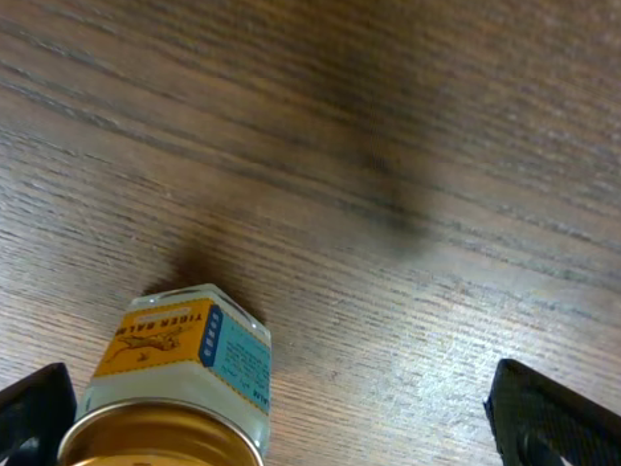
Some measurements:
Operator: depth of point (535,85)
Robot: 9.9 cm.
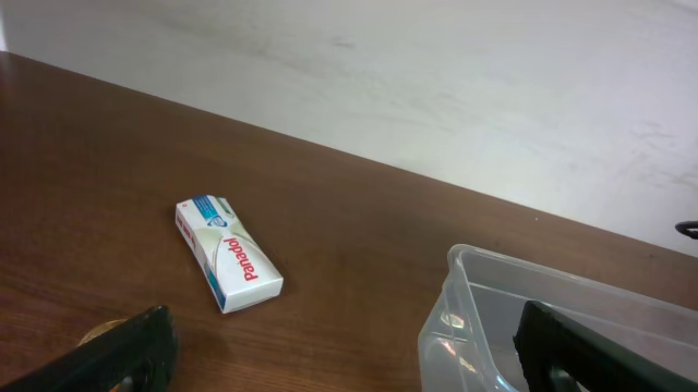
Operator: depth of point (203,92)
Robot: 58.1 cm.
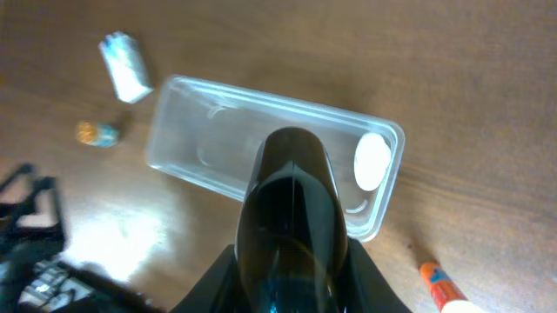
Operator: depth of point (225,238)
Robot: 45.7 cm.
